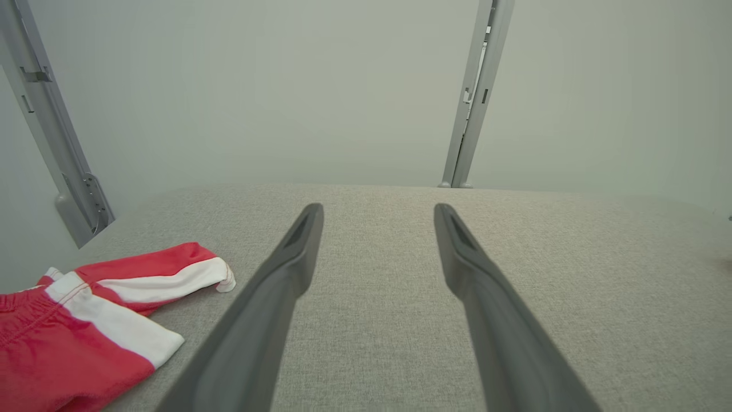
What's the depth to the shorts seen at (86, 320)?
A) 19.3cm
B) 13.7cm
A)
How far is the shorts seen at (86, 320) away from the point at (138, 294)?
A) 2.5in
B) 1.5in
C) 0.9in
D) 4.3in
B)
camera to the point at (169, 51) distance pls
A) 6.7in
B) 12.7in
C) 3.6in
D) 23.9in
D)
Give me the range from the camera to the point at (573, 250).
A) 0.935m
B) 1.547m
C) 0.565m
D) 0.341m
D)
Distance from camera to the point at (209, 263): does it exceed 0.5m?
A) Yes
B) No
B)
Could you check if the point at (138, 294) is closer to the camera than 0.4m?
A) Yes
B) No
A)
